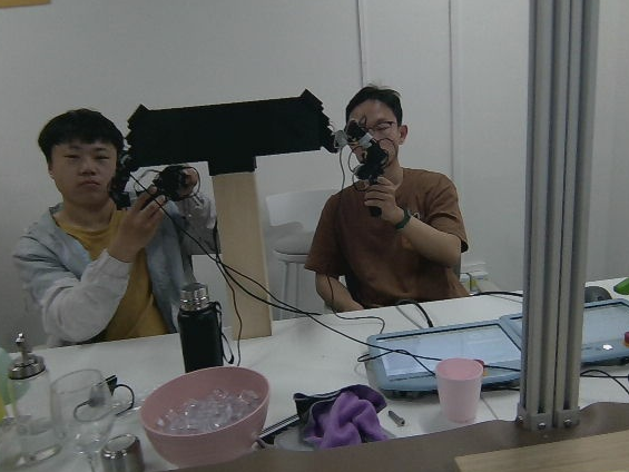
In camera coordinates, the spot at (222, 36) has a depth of 2.321 m.
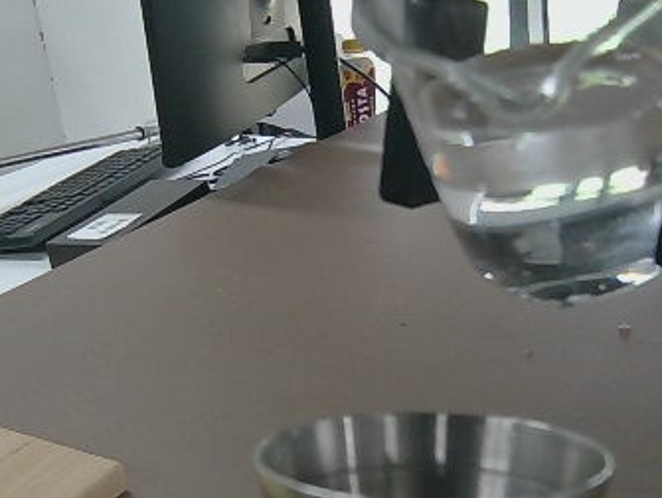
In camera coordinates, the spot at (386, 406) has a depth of 0.524 m.
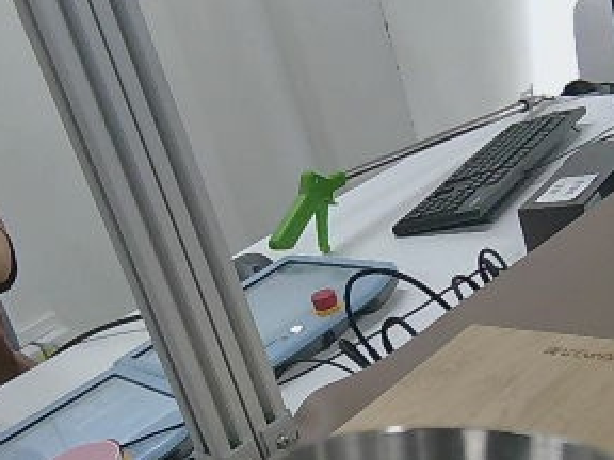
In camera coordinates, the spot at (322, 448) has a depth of 0.133 m.
